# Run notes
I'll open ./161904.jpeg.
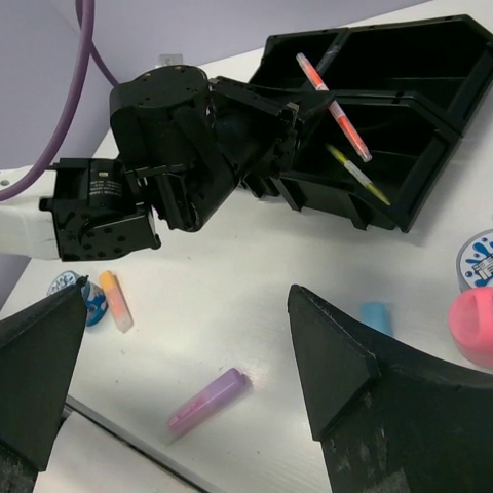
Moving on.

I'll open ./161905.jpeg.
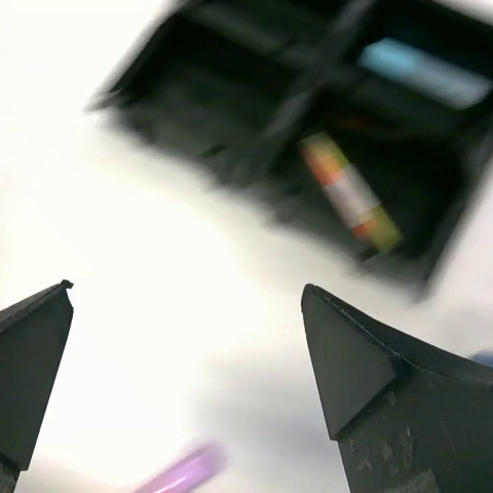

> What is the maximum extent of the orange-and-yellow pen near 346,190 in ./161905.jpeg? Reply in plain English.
Measured end to end, the orange-and-yellow pen near 346,190 in ./161905.jpeg is approximately 13.4 cm.
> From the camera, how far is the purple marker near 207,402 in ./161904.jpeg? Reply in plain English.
From the lens, the purple marker near 207,402 in ./161904.jpeg is about 42.6 cm away.
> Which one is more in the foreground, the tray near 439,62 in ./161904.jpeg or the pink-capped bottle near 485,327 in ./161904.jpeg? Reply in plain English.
Depth-wise, of the tray near 439,62 in ./161904.jpeg and the pink-capped bottle near 485,327 in ./161904.jpeg, the nearer is the pink-capped bottle.
